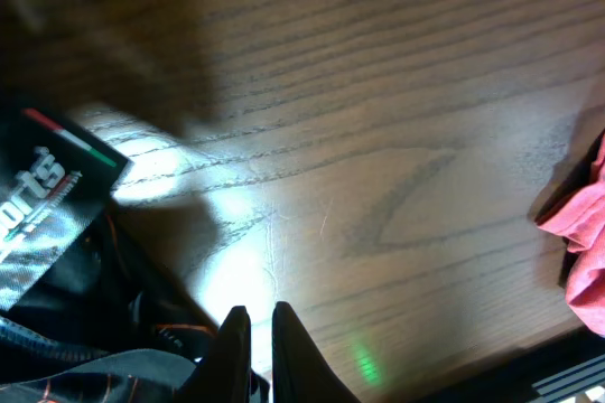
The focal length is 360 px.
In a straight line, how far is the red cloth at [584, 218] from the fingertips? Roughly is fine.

About 7 inches.

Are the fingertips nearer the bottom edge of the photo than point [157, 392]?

No.

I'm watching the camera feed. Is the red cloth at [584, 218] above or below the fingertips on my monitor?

Above.

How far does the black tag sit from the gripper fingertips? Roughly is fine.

About 3 inches.

